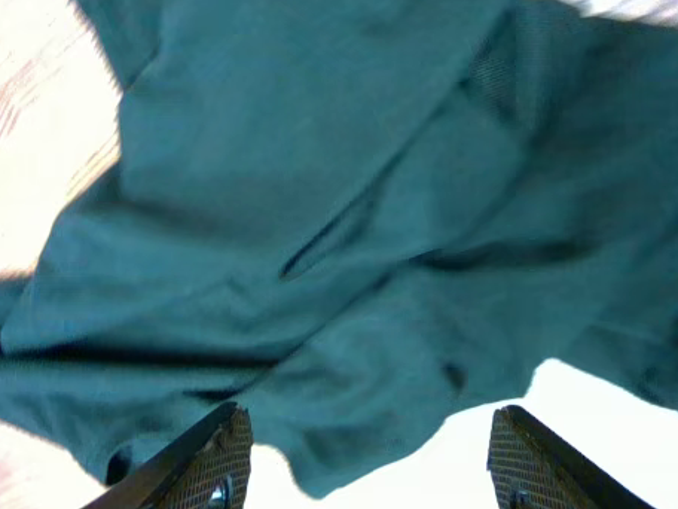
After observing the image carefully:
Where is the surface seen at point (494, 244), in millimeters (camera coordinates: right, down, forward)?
(62, -4, 188)

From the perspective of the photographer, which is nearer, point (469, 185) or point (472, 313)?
point (469, 185)

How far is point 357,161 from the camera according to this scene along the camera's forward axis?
7.04 inches

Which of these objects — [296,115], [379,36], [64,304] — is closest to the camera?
[379,36]

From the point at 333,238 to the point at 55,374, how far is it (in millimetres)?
251

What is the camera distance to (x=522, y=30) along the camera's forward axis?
0.506ft

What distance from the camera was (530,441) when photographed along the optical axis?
73 millimetres

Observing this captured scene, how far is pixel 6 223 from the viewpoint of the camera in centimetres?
36.0

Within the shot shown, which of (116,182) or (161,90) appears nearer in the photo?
(161,90)

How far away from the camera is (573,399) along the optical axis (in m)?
0.256

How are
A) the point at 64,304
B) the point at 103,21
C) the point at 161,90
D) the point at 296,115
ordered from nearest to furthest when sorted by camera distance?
the point at 296,115 → the point at 161,90 → the point at 103,21 → the point at 64,304

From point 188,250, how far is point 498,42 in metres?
0.154

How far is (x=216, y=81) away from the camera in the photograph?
0.225 m

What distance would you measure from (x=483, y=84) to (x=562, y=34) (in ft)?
0.094

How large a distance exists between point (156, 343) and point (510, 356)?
0.752 feet

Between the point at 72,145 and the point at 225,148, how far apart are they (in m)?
0.153

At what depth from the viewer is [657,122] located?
0.147 m

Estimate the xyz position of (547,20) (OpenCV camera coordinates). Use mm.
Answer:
(68, -76, 151)

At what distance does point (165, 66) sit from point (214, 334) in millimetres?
159

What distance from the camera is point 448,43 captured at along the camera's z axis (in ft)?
0.526

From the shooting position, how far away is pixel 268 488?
14.12 inches

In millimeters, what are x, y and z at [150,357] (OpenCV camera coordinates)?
(-127, 70, 336)

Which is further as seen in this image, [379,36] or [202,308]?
[202,308]
